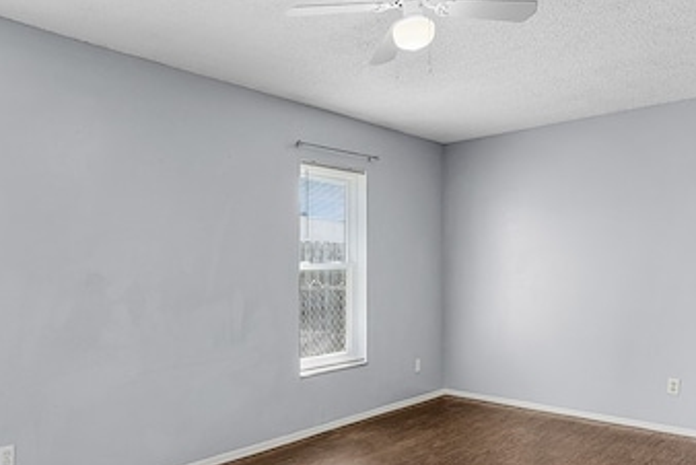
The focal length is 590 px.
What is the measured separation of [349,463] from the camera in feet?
12.2

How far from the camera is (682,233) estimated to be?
466 centimetres

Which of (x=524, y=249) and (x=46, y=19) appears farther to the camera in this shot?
(x=524, y=249)

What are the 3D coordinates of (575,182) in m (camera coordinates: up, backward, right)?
(0.40, -5.18, 1.90)

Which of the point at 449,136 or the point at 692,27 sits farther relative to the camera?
the point at 449,136

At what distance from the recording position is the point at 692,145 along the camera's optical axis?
4648 millimetres

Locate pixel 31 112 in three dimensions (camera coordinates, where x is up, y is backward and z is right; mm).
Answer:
(602, -2928, -1608)

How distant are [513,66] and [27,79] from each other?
2786mm

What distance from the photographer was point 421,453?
399 cm

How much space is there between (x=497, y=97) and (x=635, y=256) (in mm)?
1714

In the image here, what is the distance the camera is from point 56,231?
9.75 feet

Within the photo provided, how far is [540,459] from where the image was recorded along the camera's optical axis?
3.90 meters

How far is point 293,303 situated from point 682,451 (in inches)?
114

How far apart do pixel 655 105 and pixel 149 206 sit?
387cm

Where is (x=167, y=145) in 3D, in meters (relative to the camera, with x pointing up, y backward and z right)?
(0.52, -3.55, -1.10)

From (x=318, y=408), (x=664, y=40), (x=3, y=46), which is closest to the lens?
(x=3, y=46)

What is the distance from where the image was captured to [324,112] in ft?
15.5

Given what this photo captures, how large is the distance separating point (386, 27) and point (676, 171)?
9.22 ft

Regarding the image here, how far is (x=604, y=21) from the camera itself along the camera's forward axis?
3174mm

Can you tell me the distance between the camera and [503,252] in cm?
557

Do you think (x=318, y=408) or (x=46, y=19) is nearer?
(x=46, y=19)

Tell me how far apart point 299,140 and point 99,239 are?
1.79 metres

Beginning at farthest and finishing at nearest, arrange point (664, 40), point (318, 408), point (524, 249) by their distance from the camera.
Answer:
point (524, 249) > point (318, 408) > point (664, 40)
